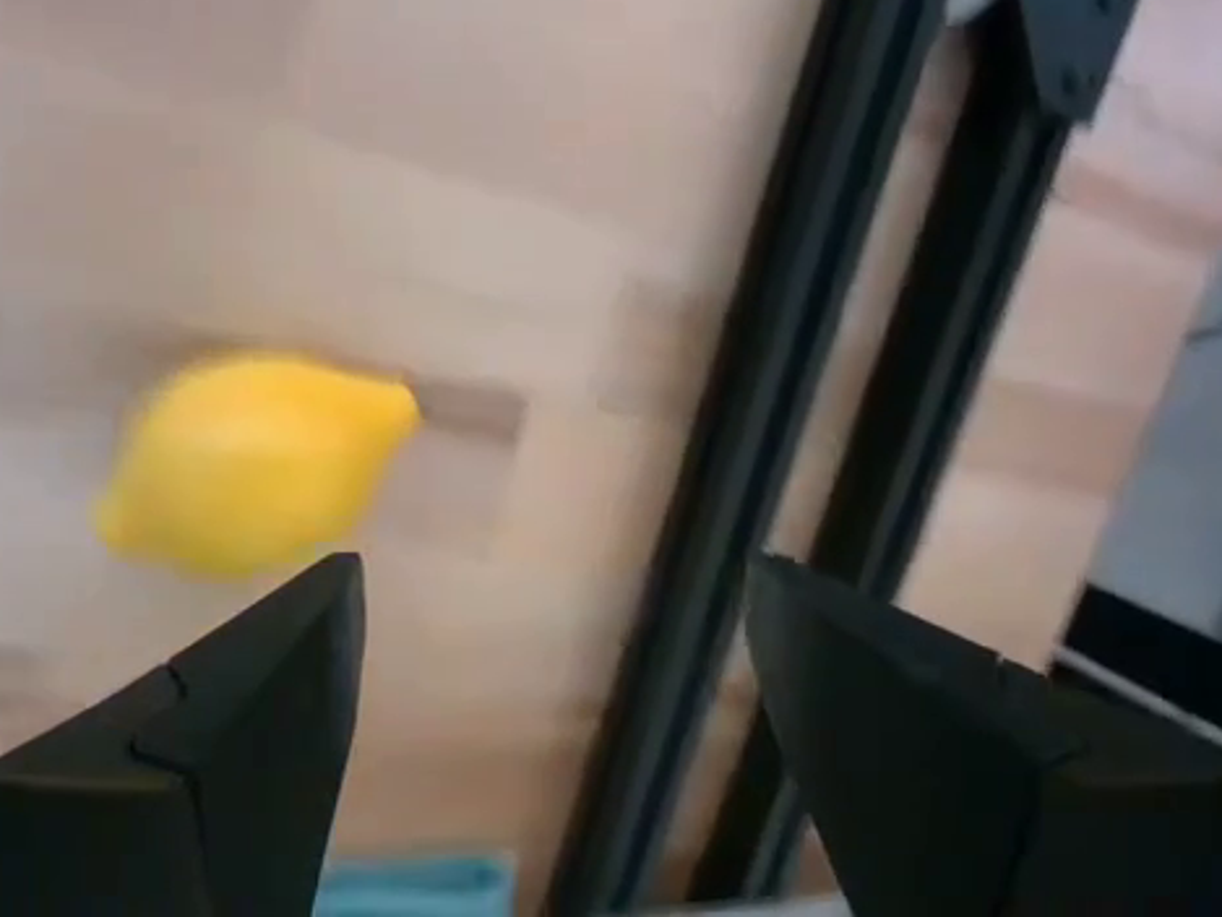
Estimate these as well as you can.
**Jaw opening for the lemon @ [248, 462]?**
0.048 m

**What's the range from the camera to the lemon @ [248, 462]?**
0.154 m

